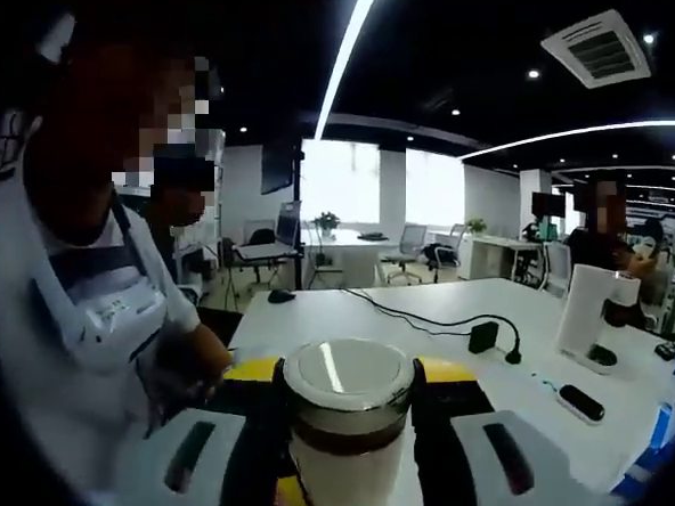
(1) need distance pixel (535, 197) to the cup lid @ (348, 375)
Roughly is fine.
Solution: 4.5 m
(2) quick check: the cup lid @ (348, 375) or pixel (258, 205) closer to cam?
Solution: The cup lid @ (348, 375)
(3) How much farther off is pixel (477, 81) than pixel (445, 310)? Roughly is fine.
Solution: 1.5 m
